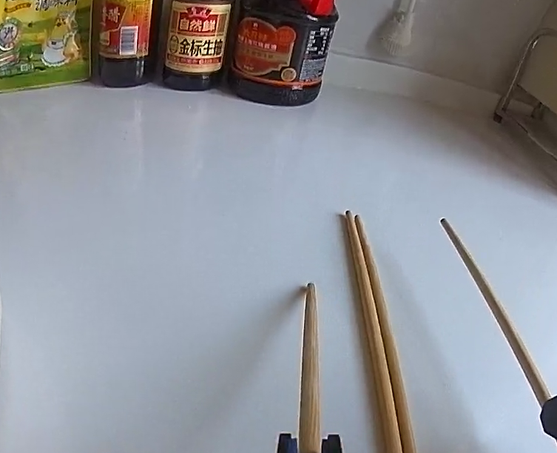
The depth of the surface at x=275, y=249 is 279 mm.
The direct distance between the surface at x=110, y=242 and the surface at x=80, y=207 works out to 46 mm.
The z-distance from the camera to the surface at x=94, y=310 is 219 mm.
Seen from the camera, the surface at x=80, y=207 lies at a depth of 286 mm.
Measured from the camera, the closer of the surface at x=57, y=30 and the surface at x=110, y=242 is the surface at x=110, y=242.
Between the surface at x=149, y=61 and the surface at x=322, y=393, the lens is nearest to the surface at x=322, y=393.
